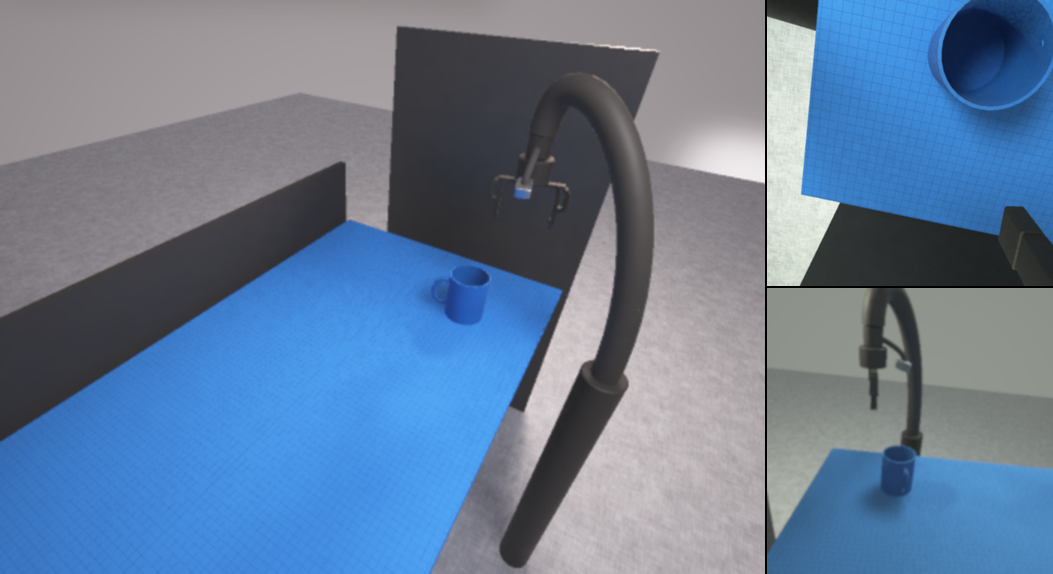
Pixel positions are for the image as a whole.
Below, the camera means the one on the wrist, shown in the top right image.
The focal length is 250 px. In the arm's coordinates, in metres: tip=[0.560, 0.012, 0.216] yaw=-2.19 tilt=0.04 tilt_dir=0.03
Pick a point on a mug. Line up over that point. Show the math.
Mug: pixel (996, 51)
Spot straight below the gripper: (898, 112)
Gap right in the picture ≈ 0.112 m
Gap up in the picture ≈ 0.076 m
Picture right, in the arm's axes = (cos(yaw), sin(yaw)) = (cos(-2.19), sin(-2.19)) = (-0.580, -0.814)
Picture up, in the arm's axes = (-sin(yaw), cos(yaw)) = (0.814, -0.580)
Move = gap right × picture right + gap up × picture up = 0.112 × (-0.580, -0.814) + 0.076 × (0.814, -0.580) = (-0.003, -0.135) m
New position = tip + move = (0.560, 0.012) + (-0.003, -0.135) = (0.557, -0.123) m
Length of the move = √((-0.003)² + (-0.135)²) = 0.135 m
Lined up to begin with (within 0.02 m)? 0.135 ≥ 0.02, so no
